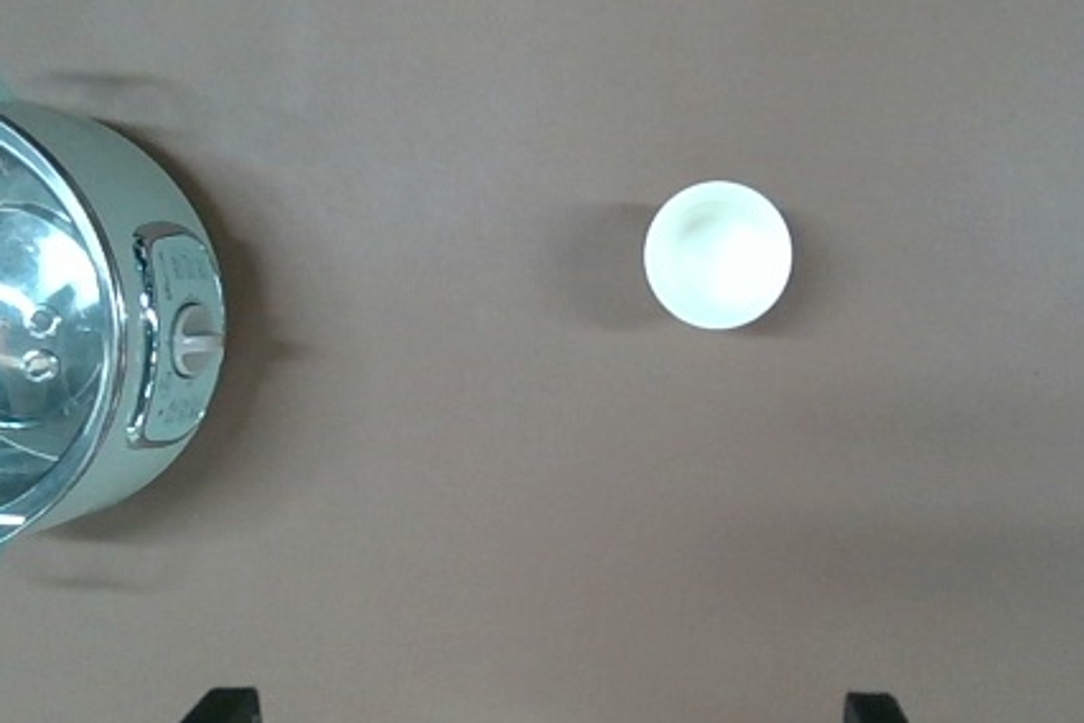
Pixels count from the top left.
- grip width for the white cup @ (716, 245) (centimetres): 8
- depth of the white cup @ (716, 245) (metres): 0.54
